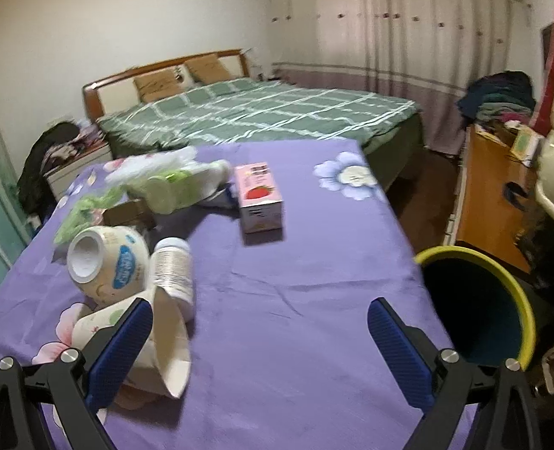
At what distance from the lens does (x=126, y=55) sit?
1.754m

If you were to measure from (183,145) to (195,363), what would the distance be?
1127mm

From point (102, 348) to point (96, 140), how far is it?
89.93 inches

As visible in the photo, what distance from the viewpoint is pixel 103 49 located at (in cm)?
155.8

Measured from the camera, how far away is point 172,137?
4.003ft

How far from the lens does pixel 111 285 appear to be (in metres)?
0.204

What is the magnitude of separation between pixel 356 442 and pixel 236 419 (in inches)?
3.50

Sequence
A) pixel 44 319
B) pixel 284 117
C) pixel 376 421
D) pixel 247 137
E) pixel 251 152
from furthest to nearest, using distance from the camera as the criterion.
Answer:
pixel 284 117, pixel 247 137, pixel 251 152, pixel 44 319, pixel 376 421

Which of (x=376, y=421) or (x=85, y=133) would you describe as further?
(x=85, y=133)

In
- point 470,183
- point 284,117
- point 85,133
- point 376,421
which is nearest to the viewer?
point 376,421

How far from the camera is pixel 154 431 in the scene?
0.135m

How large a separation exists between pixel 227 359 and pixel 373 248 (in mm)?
195

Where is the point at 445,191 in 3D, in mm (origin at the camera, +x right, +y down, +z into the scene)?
(1411, -278, 1848)

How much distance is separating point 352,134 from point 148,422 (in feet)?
3.838

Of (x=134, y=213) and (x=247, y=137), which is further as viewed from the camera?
(x=247, y=137)

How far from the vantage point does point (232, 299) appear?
241 millimetres

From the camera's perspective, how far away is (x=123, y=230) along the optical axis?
24.0 cm

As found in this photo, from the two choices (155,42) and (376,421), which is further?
(155,42)

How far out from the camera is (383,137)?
3.978 ft

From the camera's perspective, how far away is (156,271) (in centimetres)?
21.3

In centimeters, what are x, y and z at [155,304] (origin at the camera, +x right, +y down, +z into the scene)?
(-8.8, 5.8, 17.0)

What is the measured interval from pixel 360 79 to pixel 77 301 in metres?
3.163

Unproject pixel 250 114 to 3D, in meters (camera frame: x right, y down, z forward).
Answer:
(-0.153, -0.681, 1.498)
